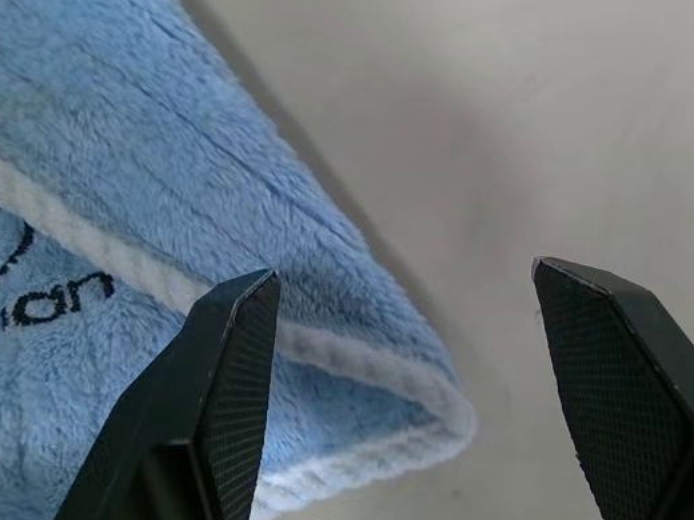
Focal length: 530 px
Prompt: Give me the range from the camera to pixel (487, 184).
Response: 11.6 cm

Prompt: Compute the depth of pixel (336, 380) in camera coordinates.
Response: 10.6 cm

Prompt: How distant is pixel (533, 267) from pixel (487, 184)?
Response: 2.3 cm

Prompt: Where along the depth axis is pixel (385, 43), counting from the camera?
Response: 11.9 cm

Prompt: Pixel (26, 107) is how far from pixel (391, 447)?
Response: 9.6 cm

